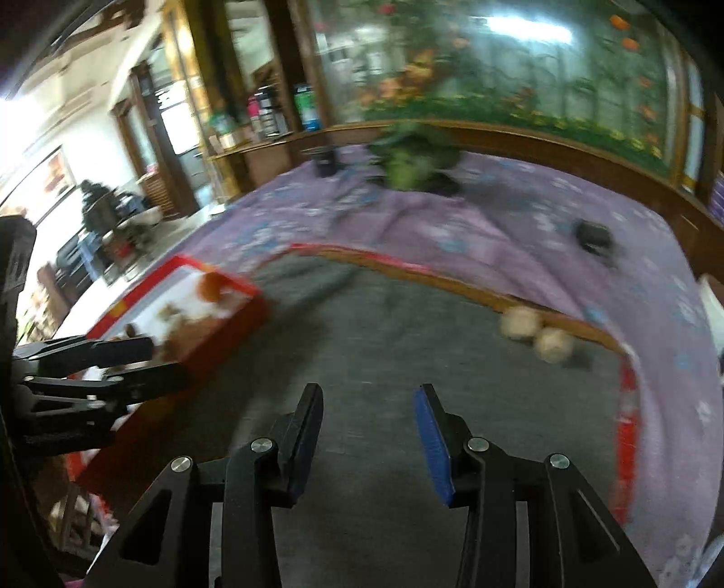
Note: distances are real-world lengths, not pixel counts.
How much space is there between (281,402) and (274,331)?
7.1 cm

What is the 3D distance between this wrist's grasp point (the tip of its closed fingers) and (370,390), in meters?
0.059

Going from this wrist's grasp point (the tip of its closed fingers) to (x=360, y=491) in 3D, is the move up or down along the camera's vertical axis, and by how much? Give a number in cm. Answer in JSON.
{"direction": "down", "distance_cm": 6.2}

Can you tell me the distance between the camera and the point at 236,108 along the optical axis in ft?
4.960

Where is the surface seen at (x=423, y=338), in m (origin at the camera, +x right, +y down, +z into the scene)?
(0.044, 0.012, 0.207)

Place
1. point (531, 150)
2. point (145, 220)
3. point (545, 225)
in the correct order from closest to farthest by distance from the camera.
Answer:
point (545, 225) → point (531, 150) → point (145, 220)

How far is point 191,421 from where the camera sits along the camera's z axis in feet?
0.596

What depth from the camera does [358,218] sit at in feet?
1.191

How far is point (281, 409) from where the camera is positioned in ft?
0.603

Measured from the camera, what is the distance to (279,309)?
0.253 metres

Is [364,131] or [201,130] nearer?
[364,131]

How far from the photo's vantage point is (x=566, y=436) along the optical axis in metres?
0.133

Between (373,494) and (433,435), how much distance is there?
8.4cm

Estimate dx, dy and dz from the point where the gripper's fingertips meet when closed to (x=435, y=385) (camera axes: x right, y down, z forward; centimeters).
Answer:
(4.6, 0.6, 5.2)

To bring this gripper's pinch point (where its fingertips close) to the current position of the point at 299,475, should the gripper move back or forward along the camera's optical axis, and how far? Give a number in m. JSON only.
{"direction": "back", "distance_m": 0.061}

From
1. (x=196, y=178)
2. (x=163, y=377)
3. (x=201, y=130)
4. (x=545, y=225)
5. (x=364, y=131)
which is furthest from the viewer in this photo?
(x=196, y=178)

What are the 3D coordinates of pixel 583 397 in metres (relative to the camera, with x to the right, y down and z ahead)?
(0.152, 0.053, 0.145)

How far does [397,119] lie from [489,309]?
131.6 cm

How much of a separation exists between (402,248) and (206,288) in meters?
0.213

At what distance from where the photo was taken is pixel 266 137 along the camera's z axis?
4.723 ft

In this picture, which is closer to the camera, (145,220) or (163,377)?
(163,377)

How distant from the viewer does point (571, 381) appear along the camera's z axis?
6.11 inches

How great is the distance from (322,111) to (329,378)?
1563 mm

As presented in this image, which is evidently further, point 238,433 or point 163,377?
point 238,433

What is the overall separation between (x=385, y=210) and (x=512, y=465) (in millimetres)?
357

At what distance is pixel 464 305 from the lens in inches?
8.61

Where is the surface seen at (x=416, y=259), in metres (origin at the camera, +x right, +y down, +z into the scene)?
(0.051, -0.061, 0.267)
